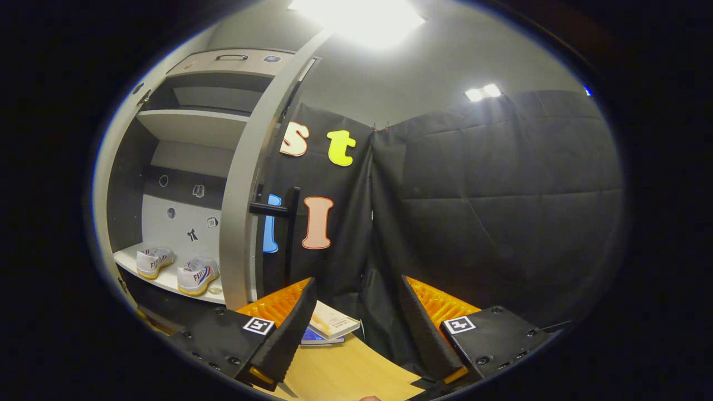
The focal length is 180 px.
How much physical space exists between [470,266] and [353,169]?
0.882m

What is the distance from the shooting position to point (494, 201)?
0.497 metres

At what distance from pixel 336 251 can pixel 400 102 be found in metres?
1.333

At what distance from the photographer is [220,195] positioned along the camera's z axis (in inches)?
18.19

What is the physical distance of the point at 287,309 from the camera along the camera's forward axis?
0.297 feet

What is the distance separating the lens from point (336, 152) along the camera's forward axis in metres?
1.029

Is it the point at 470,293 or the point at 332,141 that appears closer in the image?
the point at 470,293

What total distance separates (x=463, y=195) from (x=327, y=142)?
808 mm

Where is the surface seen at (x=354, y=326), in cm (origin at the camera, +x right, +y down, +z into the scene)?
(-1.7, 55.9, 56.1)

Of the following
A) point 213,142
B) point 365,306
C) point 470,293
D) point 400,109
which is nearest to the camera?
point 213,142

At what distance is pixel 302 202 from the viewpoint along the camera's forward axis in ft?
2.936

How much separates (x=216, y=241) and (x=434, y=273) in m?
0.835

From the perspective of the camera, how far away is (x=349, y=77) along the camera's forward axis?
105.9 centimetres

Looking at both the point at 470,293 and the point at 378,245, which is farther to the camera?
the point at 378,245

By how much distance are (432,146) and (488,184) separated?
0.351 m

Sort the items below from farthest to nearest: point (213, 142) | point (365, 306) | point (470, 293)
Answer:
point (365, 306) → point (470, 293) → point (213, 142)

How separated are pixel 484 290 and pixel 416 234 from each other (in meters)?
0.411

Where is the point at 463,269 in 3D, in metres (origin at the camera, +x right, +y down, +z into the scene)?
(0.392, 0.276, 0.540)

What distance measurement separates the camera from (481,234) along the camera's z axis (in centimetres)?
51.5

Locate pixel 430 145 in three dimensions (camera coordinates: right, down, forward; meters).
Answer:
(0.348, -0.326, 0.771)

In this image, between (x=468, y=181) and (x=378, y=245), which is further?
(x=378, y=245)

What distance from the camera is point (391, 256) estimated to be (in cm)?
86.3

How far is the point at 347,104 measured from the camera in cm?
106.0
